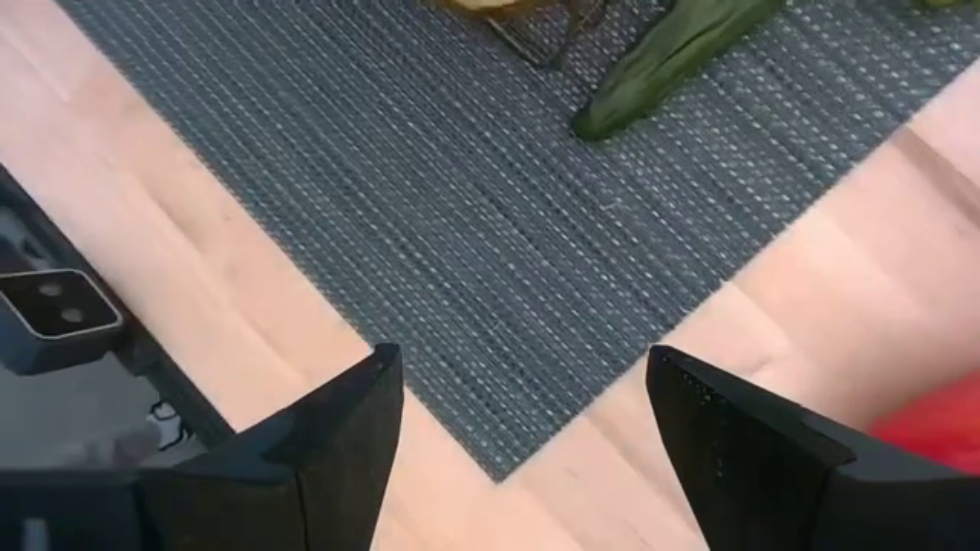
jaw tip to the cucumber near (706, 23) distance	0.163 m
